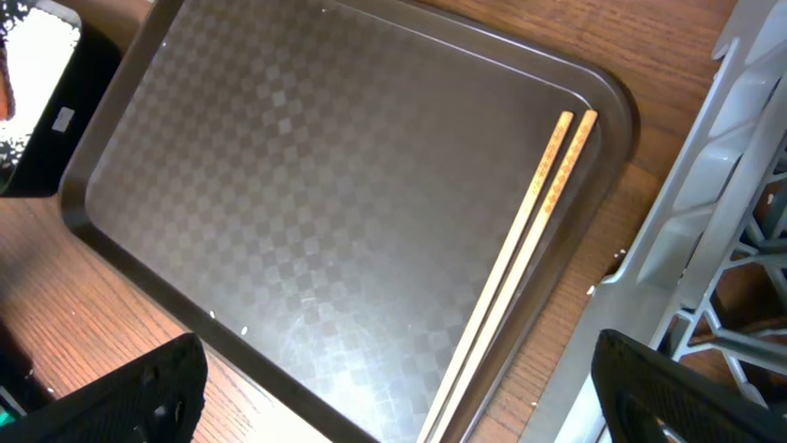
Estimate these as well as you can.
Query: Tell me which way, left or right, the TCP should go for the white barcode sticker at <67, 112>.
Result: left
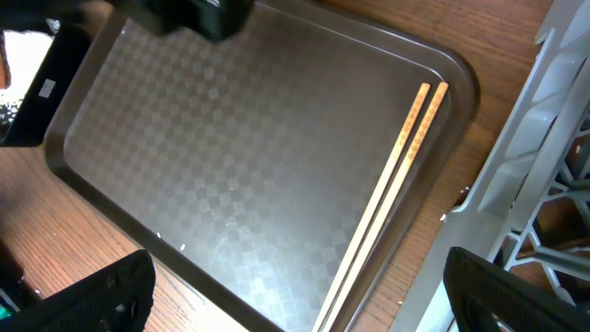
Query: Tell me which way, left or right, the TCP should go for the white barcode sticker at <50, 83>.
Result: left
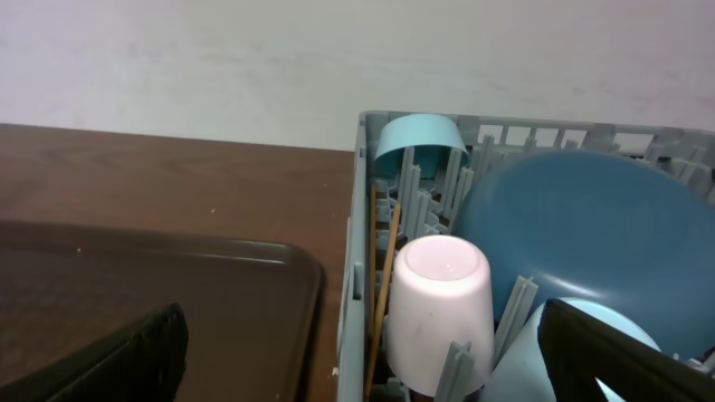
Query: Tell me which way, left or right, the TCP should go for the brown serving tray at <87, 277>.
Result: left
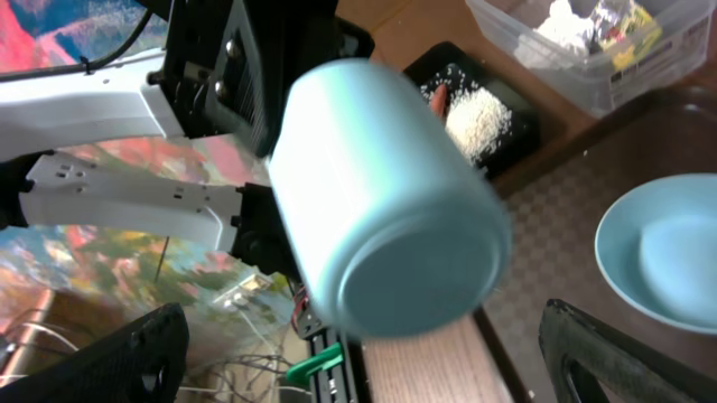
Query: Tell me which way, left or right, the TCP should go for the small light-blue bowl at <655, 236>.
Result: right
